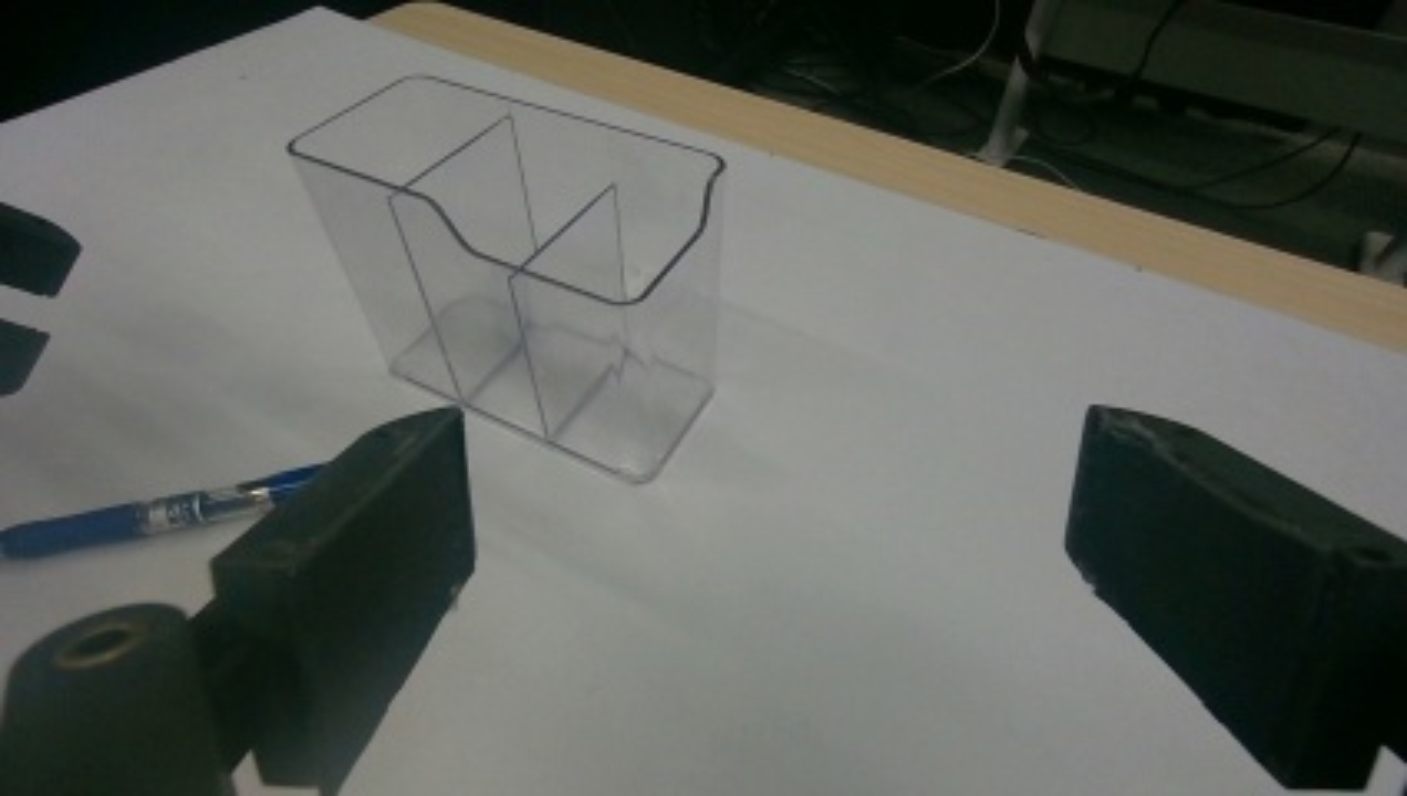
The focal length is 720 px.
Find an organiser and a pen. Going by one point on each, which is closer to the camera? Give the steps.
Organiser: pixel (525, 220), depth ≈ 27.2 cm
Pen: pixel (114, 525), depth ≈ 23.8 cm
Compare the depths: 23.8 < 27.2
Closer: pen
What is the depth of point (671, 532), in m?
0.249
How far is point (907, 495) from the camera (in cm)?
25.9
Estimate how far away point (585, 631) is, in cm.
22.4
